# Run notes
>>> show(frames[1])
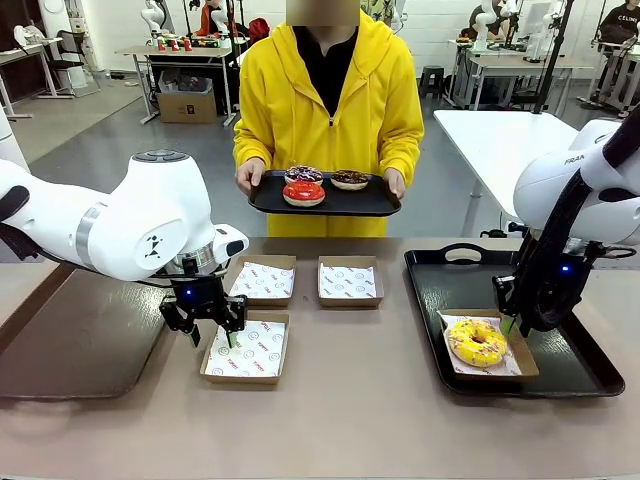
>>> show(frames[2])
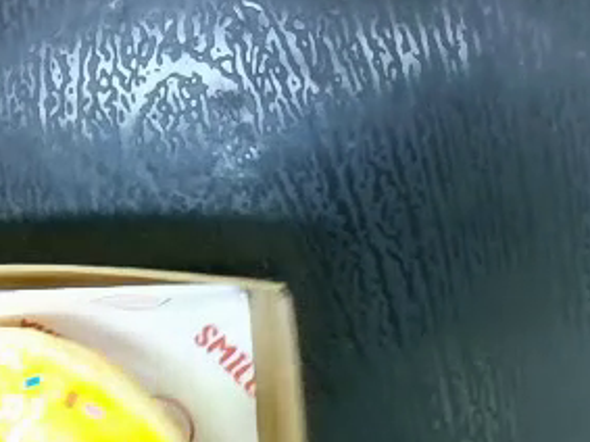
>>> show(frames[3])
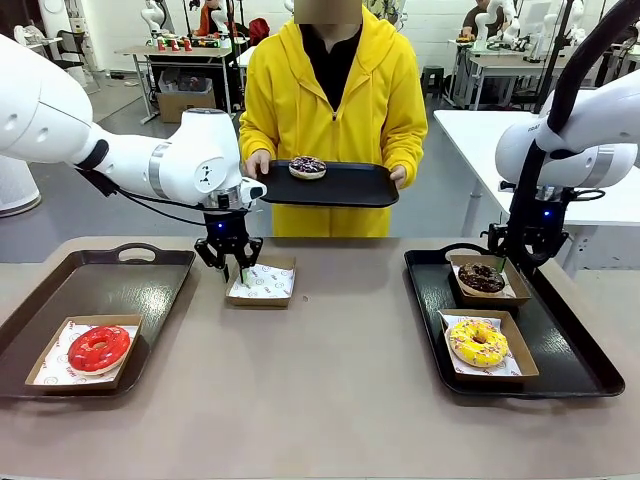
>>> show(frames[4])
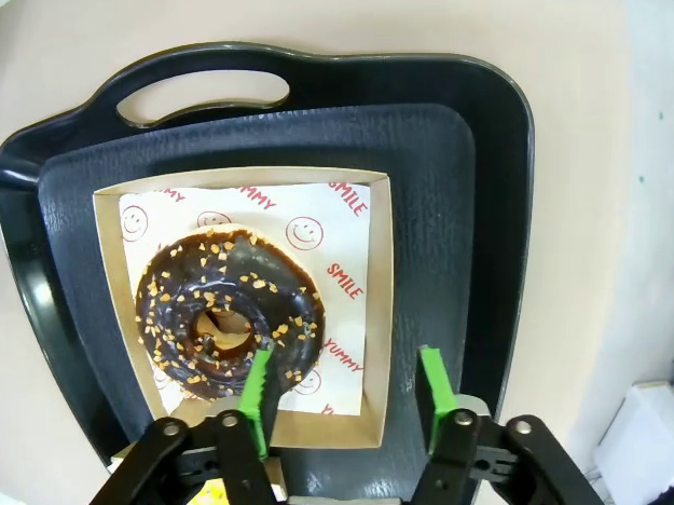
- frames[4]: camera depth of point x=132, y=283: 17.7 centimeters
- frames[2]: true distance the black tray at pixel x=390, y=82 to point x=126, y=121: 6.1 centimeters
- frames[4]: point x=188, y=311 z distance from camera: 16.7 centimeters
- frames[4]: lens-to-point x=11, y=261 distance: 17.9 centimeters
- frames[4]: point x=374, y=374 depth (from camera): 20.2 centimeters
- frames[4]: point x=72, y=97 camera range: 17.2 centimeters
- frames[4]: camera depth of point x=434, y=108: 16.6 centimeters
